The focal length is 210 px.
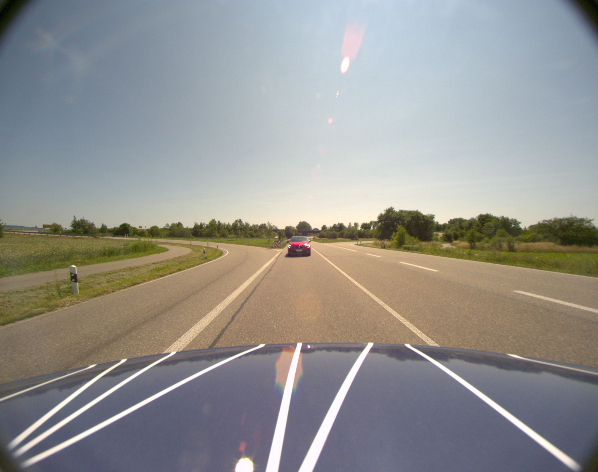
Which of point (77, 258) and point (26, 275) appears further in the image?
point (77, 258)

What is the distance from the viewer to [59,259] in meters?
13.0

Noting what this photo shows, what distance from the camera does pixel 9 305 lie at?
6.01 m

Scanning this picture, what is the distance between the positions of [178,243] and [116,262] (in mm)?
32974

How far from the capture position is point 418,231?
43.5 m

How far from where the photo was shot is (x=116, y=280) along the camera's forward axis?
31.4 feet

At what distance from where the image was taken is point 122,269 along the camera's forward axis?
39.3ft

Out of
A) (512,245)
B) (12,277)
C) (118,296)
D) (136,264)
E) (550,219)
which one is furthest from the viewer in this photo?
(550,219)

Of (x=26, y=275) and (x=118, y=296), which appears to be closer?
(x=118, y=296)

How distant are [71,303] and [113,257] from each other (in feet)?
46.6

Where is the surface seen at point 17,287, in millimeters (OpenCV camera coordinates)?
(-10507, 1819, 7814)

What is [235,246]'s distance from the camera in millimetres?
37364

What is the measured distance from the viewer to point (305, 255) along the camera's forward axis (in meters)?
17.3

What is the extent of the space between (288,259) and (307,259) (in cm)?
144

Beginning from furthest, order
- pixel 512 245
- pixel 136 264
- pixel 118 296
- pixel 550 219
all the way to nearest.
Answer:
pixel 550 219 → pixel 512 245 → pixel 136 264 → pixel 118 296

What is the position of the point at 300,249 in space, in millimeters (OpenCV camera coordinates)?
(6, 916, 17824)

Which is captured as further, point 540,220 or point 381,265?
point 540,220

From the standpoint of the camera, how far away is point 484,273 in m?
8.32

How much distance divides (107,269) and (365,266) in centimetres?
1449

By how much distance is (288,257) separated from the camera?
16560 millimetres

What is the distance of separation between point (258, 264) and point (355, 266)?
5818mm

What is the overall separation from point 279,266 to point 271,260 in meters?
3.20

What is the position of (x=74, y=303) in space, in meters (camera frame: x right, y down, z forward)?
(-6.13, 1.78, 5.70)
